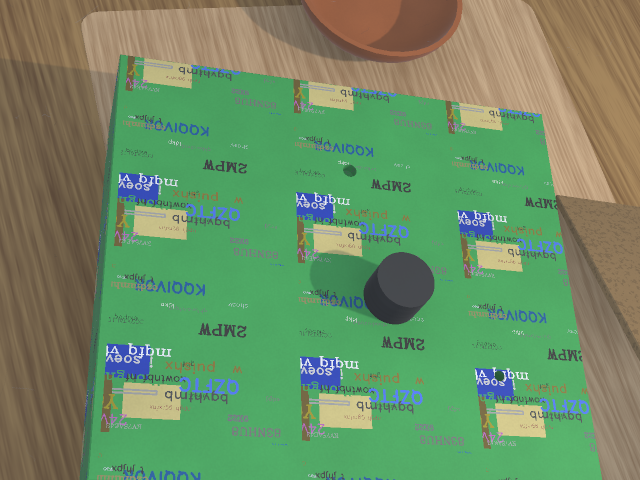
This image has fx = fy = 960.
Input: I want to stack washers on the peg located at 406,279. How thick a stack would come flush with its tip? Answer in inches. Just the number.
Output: 0.7
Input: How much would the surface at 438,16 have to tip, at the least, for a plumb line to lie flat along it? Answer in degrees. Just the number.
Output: 36
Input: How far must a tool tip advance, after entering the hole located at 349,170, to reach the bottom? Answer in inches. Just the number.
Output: 0.2
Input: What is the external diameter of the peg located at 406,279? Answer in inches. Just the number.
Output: 0.9
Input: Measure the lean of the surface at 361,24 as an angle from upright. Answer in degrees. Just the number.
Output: 90
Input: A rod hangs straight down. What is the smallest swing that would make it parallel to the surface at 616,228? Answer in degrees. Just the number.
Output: 65
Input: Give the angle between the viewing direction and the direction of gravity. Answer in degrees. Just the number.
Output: 31
